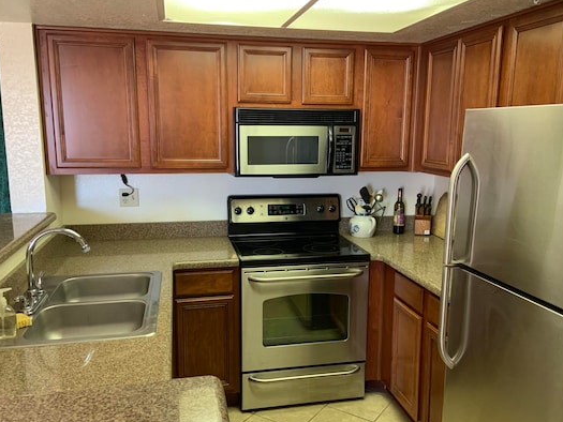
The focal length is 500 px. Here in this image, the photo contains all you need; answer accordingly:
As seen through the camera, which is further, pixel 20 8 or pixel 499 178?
pixel 20 8

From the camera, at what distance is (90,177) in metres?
2.91

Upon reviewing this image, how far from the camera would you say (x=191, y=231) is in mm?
3066

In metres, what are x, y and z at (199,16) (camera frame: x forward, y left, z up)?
(2.28, 0.37, 0.88)

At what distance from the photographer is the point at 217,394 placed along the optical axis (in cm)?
87

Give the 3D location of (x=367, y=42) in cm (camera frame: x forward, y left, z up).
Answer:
(281, -48, 94)

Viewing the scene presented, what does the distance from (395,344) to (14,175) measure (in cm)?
216

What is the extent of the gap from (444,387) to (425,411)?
37 centimetres

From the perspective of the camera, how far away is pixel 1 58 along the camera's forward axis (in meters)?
2.44

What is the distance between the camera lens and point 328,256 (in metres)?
2.66

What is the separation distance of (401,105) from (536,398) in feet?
6.07

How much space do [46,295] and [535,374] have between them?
5.92 feet

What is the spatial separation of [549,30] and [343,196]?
1595mm

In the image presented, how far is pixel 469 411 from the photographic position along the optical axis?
6.06 feet

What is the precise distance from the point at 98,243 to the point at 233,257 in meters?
0.87

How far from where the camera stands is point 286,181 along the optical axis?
315 cm

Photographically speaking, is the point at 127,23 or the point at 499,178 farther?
the point at 127,23

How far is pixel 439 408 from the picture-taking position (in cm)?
224

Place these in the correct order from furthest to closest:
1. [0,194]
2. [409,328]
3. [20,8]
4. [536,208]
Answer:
1. [0,194]
2. [409,328]
3. [20,8]
4. [536,208]

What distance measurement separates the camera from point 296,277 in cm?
262

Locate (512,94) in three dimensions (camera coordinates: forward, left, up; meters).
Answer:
(2.10, -0.97, 0.49)

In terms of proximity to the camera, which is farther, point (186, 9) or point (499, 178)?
point (186, 9)

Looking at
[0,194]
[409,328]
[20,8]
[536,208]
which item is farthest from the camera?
[0,194]
